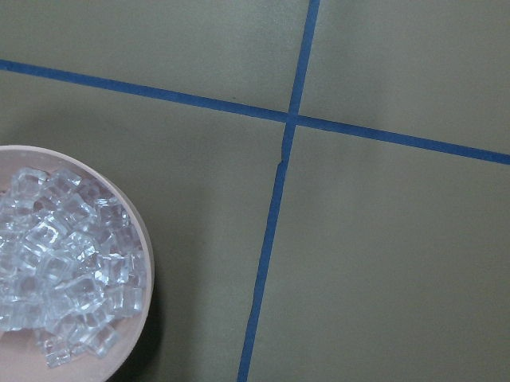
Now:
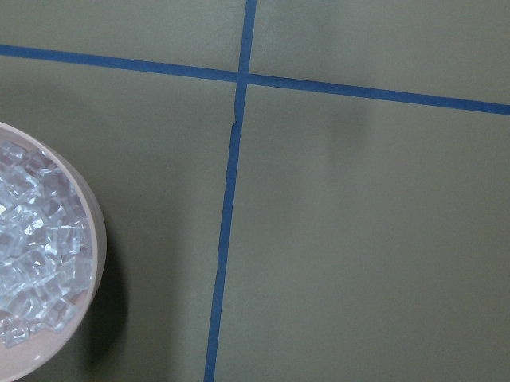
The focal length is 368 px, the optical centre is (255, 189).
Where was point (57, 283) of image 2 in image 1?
[103, 309]
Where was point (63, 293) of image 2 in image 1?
[108, 319]
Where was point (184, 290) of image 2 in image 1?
[218, 321]
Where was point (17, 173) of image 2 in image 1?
[74, 200]
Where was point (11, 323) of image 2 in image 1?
[54, 344]
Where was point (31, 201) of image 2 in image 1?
[84, 228]
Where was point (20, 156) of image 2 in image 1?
[76, 183]
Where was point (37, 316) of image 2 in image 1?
[81, 340]
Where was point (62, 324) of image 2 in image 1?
[105, 349]
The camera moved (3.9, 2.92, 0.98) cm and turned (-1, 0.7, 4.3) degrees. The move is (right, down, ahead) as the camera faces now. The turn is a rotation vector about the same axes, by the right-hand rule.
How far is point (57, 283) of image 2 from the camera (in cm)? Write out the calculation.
Match in image 1: (103, 309)
Lens distortion: small
Without the rotation = (103, 309) rotated by (1, -0.7, -4.3) degrees = (108, 314)
Disparity in x = 108 - 57 = 51 px
Pixels from centre = 108 - 255 = -147 px
Depth = (focal length · move right - pixels from centre · move ahead) / disparity = (368 · 3.9 - (-147) · 0.98) / 51 = (1435.2 - (-144.06)) / 51 = 1579.26 / 51 = 31.0 cm
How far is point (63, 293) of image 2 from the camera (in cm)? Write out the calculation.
Match in image 1: (108, 319)
Lens distortion: small
Without the rotation = (108, 319) rotated by (1, -0.7, -4.3) degrees = (114, 323)
Disparity in x = 114 - 63 = 51 px
Pixels from centre = 114 - 255 = -141 px
Depth = (focal length · move right - pixels from centre · move ahead) / disparity = (368 · 3.9 - (-141) · 0.98) / 51 = (1435.2 - (-138.18)) / 51 = 1573.38 / 51 = 30.9 cm
